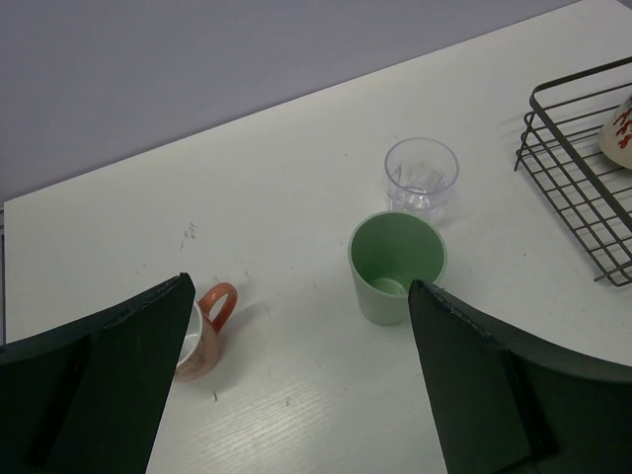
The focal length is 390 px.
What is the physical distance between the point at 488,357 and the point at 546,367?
19mm

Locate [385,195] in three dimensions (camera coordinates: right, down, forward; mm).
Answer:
(97, -61, 527)

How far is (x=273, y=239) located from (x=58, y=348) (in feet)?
1.405

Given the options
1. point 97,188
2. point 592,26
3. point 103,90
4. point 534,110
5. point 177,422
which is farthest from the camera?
point 592,26

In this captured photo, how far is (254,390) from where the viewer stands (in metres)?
0.416

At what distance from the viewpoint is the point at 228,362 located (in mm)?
433

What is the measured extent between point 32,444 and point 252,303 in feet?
1.307

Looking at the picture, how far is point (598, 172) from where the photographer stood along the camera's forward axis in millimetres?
520

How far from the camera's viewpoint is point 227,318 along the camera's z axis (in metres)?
0.425

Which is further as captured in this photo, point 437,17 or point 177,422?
point 437,17

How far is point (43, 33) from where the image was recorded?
423mm

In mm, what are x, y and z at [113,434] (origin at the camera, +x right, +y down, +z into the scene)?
(-50, 48, 94)

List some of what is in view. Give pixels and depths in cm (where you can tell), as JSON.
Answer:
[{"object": "black wire dish rack", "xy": [583, 197]}, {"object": "green tumbler", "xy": [395, 265], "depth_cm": 43.9}, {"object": "clear glass", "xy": [423, 174]}, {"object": "pinkish mug", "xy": [205, 334], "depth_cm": 36.6}]

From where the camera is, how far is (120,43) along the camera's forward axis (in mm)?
463

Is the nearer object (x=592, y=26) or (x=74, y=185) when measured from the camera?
(x=74, y=185)

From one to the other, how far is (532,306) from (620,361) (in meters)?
0.097

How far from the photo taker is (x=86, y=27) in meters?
0.434

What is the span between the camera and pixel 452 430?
0.104 meters
